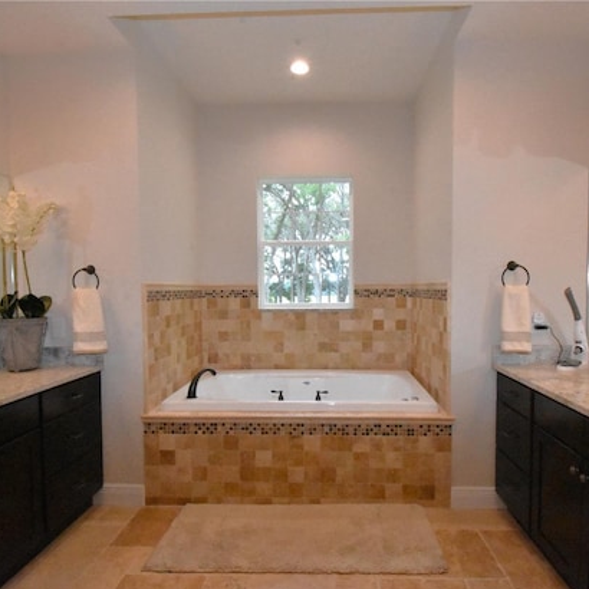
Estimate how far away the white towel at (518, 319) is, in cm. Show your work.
Edges: (517, 285), (517, 352)
True size: about 38.8 cm
Apparent size = 352 - 285 = 67 px
Focal length: about 410 px
Distance from the camera = focal length * true size / apparent size = 410 * 38.8 / 67 = 237.4 cm
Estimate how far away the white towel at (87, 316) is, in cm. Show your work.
Edges: (88, 287), (89, 354)
True size: about 38.9 cm
Apparent size = sqrt((89 - 88)^2 + (354 - 287)^2) = 67 px
Distance from the camera = focal length * true size / apparent size = 410 * 38.9 / 67 = 238.0 cm
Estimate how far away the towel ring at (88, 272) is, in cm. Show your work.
Edges: (71, 278), (99, 277)
True size: about 17.2 cm
Apparent size = sqrt((99 - 71)^2 + (278 - 277)^2) = 28 px
Distance from the camera = focal length * true size / apparent size = 410 * 17.2 / 28 = 251.9 cm
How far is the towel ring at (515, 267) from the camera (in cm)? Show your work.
Edges: (500, 274), (530, 274)
True size: about 17.7 cm
Apparent size = 530 - 500 = 30 px
Distance from the camera = focal length * true size / apparent size = 410 * 17.7 / 30 = 241.9 cm
